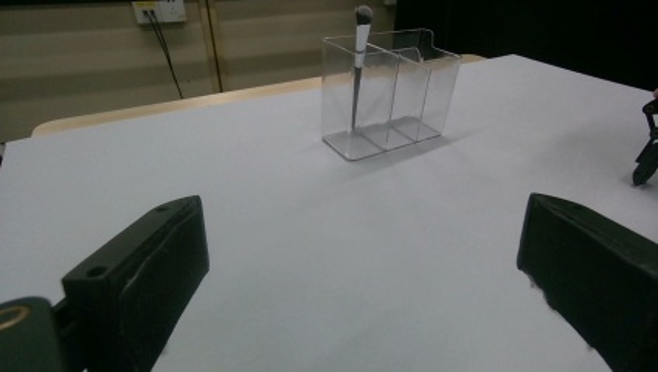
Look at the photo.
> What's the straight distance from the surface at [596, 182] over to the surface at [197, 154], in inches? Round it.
around 15 inches
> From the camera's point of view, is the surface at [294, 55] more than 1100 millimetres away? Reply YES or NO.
YES
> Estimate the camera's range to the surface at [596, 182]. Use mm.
around 308 millimetres
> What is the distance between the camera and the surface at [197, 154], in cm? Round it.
around 33 centimetres
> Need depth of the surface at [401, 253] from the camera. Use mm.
around 230 millimetres
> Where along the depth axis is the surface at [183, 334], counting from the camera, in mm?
around 178 millimetres
